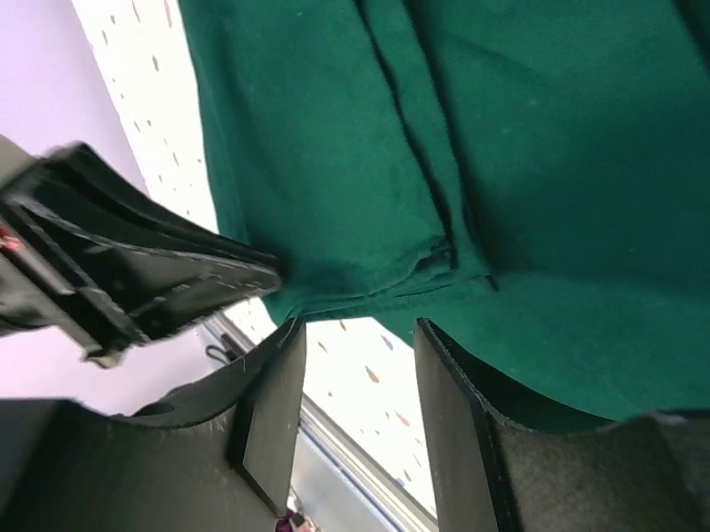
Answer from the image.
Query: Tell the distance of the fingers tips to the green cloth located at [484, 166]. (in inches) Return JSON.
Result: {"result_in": 2.8}
